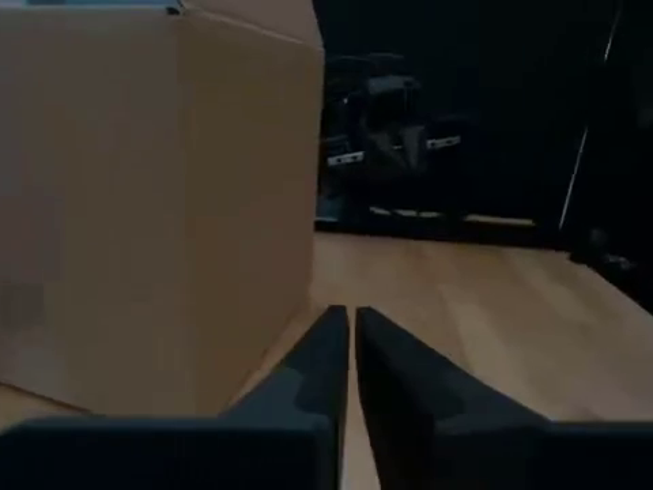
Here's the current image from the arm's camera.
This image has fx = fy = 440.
Pick the farther one: the spot at pixel (249, 267) or the spot at pixel (601, 394). -> spot at pixel (601, 394)
Which is closer to the camera if you compare the spot at pixel (480, 404) and the spot at pixel (585, 400)? -> spot at pixel (480, 404)
Which object lies further away from the lens, the spot at pixel (532, 55) or the spot at pixel (95, 365)? -> spot at pixel (532, 55)
